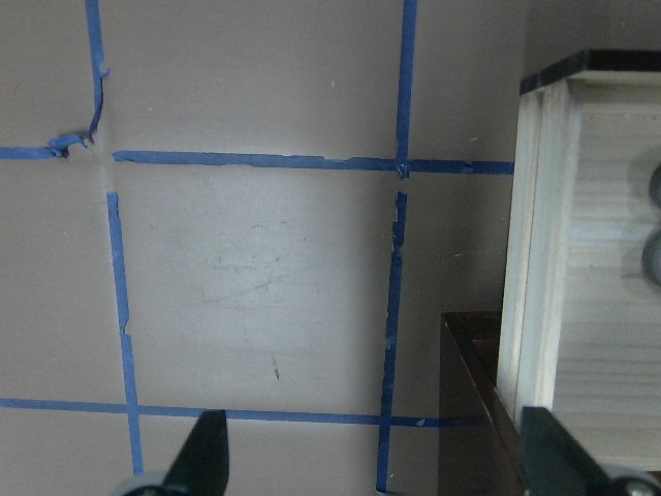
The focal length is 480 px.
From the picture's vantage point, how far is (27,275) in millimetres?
425

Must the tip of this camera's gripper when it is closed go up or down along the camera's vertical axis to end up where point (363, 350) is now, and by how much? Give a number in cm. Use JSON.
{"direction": "down", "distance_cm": 3.4}

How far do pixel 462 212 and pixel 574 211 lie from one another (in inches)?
4.90

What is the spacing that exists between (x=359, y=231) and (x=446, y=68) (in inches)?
5.68

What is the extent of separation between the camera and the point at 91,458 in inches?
18.72

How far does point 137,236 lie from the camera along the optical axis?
412 mm

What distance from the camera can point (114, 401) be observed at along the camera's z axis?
1.499ft

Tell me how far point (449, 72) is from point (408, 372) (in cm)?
25.8

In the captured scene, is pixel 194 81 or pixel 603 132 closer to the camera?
pixel 603 132

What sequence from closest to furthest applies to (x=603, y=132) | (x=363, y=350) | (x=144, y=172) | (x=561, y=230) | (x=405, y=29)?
1. (x=561, y=230)
2. (x=603, y=132)
3. (x=405, y=29)
4. (x=144, y=172)
5. (x=363, y=350)

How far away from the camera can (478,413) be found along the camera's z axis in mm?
300

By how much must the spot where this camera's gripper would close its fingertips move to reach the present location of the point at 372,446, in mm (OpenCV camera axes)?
(25, 132, 300)

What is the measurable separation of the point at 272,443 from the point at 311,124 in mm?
301

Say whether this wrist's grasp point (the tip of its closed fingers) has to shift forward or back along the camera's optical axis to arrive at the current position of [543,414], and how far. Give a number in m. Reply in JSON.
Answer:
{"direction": "back", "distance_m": 0.023}

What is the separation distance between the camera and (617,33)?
0.357m

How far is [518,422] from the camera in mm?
267

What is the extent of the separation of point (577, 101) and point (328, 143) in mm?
203

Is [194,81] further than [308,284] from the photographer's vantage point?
No

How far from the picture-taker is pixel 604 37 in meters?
0.358

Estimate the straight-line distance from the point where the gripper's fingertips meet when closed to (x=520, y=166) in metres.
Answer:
0.181

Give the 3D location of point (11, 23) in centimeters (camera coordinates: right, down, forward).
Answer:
(-24.9, -17.6, 36.9)

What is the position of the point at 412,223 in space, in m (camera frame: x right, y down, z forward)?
(0.066, -0.022, 0.401)

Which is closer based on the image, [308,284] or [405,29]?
[405,29]

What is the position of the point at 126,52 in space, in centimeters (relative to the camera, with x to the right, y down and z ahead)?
(-16.1, -15.4, 37.2)

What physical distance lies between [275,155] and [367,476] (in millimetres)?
320

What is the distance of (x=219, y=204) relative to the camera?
40.2 cm

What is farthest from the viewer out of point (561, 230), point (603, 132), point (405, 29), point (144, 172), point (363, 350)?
point (363, 350)
